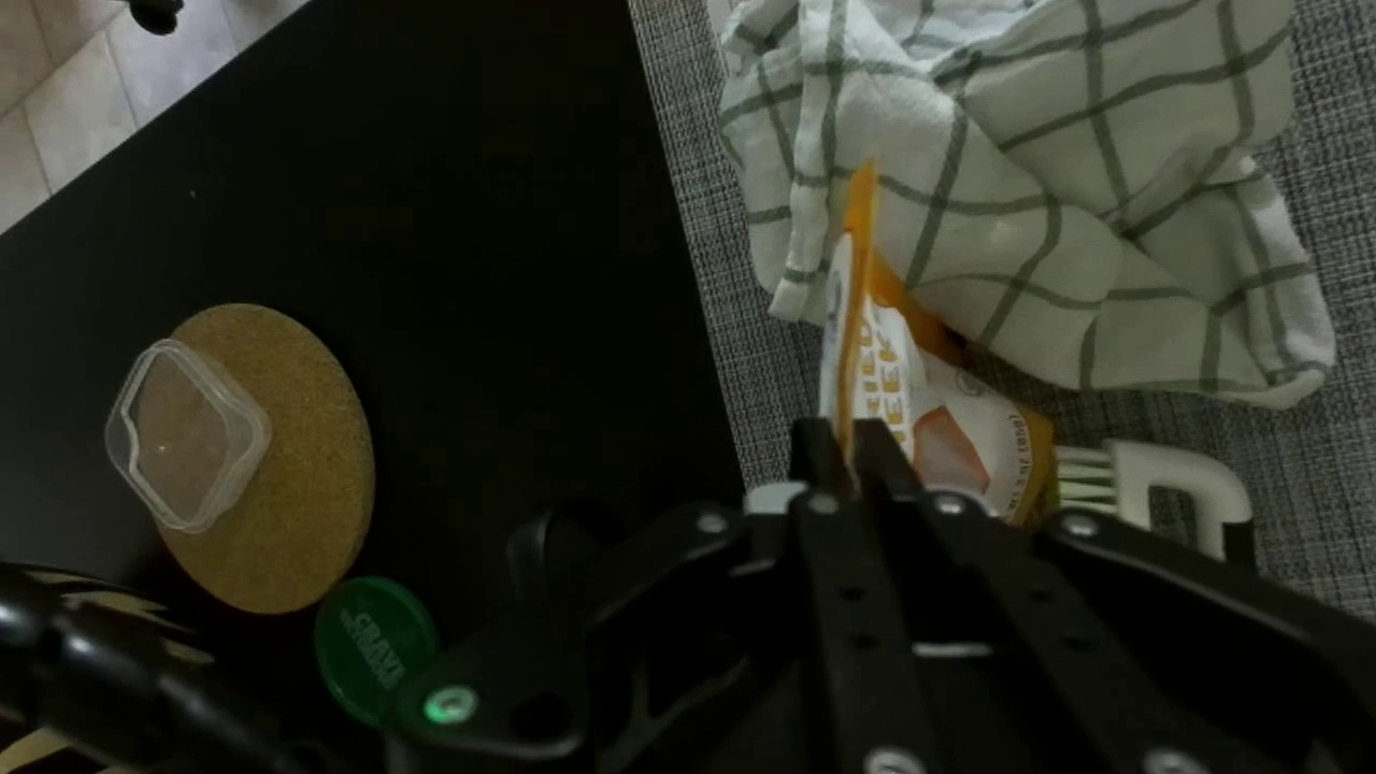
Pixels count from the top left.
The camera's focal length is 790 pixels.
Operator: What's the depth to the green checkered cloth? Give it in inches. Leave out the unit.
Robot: 9.7
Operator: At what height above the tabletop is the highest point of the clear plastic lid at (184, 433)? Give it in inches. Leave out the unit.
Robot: 1.7
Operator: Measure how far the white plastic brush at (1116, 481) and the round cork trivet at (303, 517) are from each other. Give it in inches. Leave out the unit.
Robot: 16.2
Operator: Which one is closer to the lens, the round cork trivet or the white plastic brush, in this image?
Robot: white plastic brush
